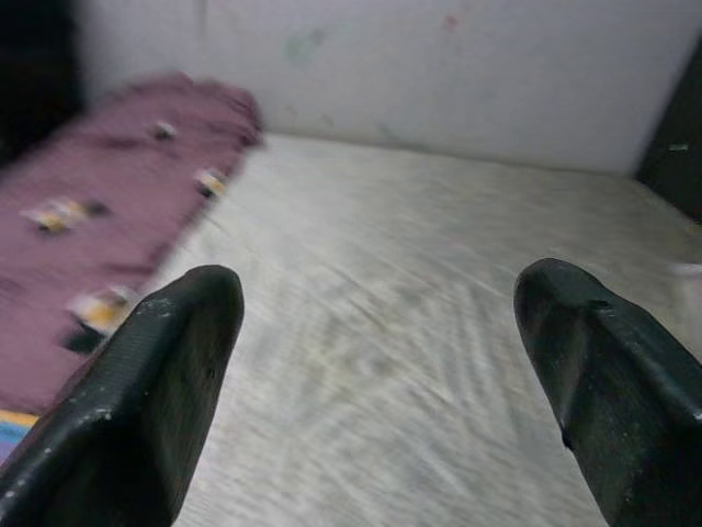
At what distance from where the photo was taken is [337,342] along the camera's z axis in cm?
67.1

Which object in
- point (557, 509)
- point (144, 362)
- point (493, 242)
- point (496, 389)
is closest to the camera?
point (144, 362)

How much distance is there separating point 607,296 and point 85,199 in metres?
1.01

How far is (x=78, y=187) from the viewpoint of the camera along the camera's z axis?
928mm

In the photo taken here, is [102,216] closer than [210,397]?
No

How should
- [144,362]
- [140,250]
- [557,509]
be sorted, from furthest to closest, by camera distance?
[140,250] > [557,509] > [144,362]

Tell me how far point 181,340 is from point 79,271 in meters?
0.75

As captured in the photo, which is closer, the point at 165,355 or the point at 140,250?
the point at 165,355

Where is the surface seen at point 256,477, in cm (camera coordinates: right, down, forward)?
(-10.5, 22.8, 48.1)

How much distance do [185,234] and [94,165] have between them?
1.115 feet

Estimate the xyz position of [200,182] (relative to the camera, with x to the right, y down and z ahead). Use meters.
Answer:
(-0.346, -0.187, 1.010)

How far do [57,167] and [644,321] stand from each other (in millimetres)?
1164

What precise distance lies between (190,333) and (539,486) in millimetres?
549

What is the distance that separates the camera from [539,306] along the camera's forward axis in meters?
0.09

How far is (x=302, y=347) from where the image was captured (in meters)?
0.65

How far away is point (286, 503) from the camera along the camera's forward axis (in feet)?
1.51

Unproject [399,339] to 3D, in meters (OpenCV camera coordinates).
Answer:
(0.072, 0.114, 0.689)

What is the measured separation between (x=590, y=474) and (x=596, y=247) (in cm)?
107.6

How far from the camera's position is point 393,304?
760mm

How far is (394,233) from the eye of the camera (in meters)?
0.96

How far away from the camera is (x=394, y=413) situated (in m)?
0.57

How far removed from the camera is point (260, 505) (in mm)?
457

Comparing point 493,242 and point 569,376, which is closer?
point 569,376
